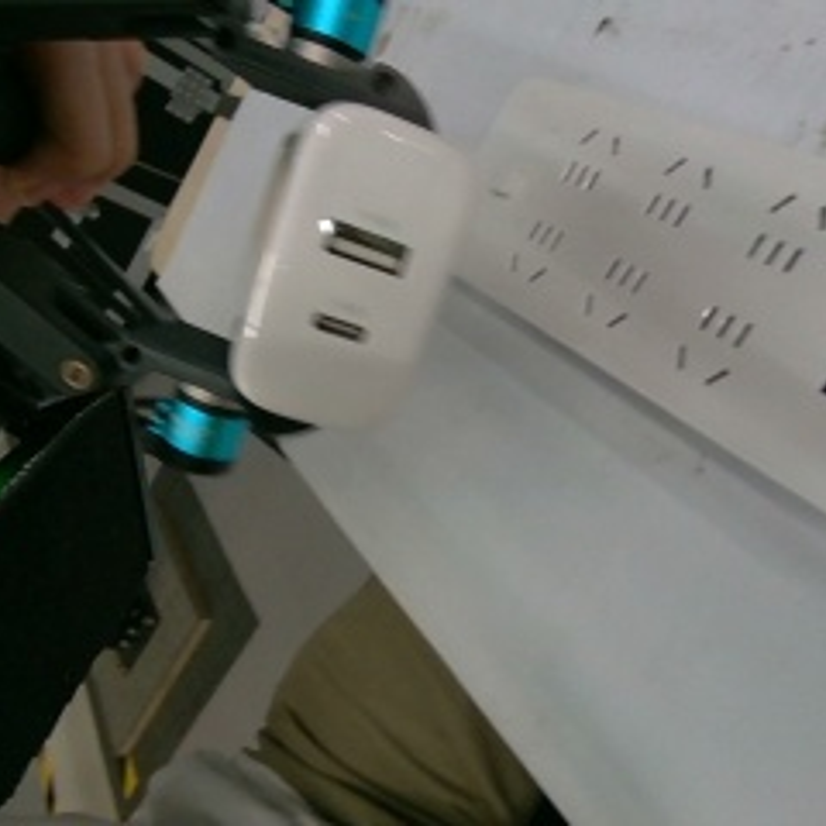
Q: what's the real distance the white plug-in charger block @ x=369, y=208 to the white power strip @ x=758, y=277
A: Best guess: 15.2 cm.
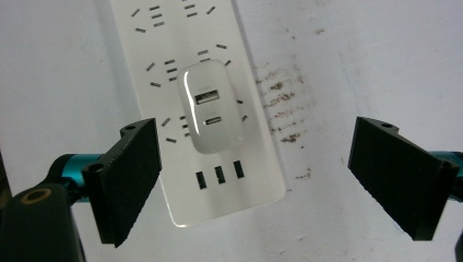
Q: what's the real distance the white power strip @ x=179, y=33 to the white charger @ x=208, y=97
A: Best guess: 5.2 cm.
